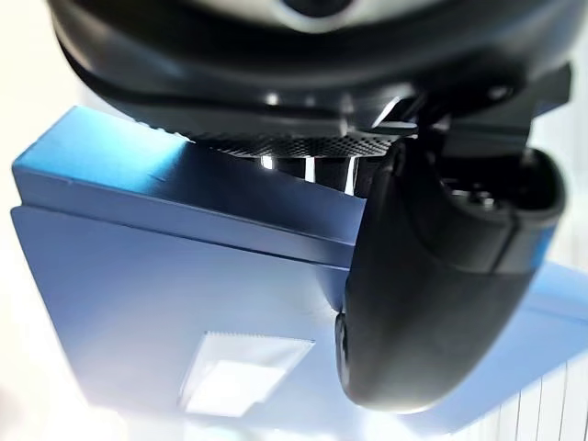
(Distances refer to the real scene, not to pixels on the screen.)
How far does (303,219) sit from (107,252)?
0.195 feet

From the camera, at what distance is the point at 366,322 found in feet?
0.21

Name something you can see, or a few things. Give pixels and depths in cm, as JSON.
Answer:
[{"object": "folder", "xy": [139, 277], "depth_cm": 8.8}, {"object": "white label", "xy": [243, 372], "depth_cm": 14.1}]

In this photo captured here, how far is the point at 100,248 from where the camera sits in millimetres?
81

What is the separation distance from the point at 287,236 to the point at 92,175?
0.05 metres

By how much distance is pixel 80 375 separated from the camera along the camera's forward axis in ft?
0.44

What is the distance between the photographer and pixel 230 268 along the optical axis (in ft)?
0.28

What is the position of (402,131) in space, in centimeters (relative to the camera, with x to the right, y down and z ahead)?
(2.4, -2.5, 6.7)

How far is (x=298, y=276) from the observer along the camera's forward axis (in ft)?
0.29

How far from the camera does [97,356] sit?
12.2 cm

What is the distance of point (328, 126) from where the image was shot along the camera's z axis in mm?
55

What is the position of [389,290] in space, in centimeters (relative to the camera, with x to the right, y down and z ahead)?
(1.8, 1.2, 5.8)

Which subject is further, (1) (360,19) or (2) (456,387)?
(2) (456,387)

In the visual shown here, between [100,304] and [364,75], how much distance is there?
0.11 m

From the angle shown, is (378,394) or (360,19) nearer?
(360,19)

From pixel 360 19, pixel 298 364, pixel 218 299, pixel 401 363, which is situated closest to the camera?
pixel 360 19

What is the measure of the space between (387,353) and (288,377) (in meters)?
0.10

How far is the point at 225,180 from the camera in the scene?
0.268ft
